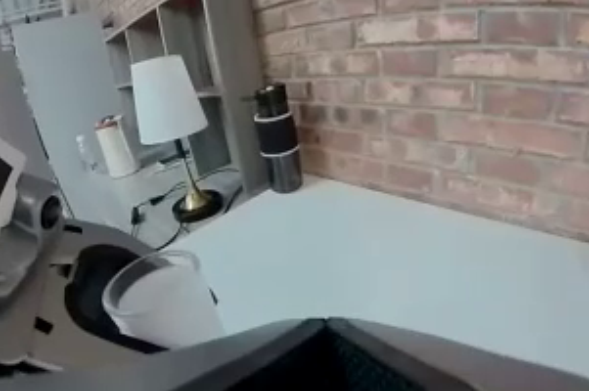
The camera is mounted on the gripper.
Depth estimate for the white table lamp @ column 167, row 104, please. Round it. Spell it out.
Twenty-two inches.
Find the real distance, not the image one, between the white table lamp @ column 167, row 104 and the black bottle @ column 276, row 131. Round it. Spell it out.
Nine inches.
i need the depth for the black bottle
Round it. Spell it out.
Twenty-five inches.
